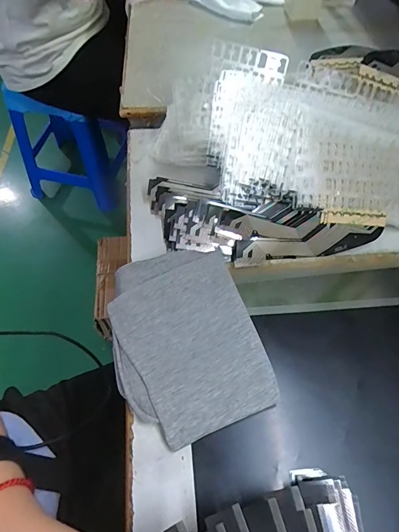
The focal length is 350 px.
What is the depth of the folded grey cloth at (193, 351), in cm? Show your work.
Edges: (142, 260), (219, 429)
Real size: about 15.6 cm
Apparent size = sqrt((219 - 142)^2 + (429 - 260)^2) = 186 px
Distance from the camera = focal length * real size / apparent size = 350 * 15.6 / 186 = 29.4 cm
